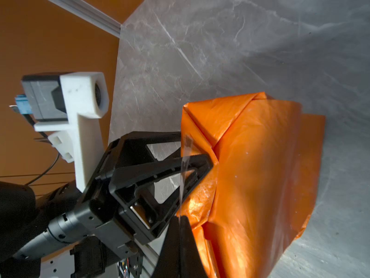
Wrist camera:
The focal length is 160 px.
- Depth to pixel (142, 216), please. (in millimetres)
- 124 mm.
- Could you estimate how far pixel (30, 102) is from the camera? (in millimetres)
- 101 mm.
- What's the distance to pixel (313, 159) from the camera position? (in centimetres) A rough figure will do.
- 18 cm.
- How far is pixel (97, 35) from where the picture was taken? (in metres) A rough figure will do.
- 0.64 m.
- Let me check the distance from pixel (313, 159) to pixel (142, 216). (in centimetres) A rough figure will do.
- 19 cm.
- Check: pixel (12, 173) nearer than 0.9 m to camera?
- Yes.
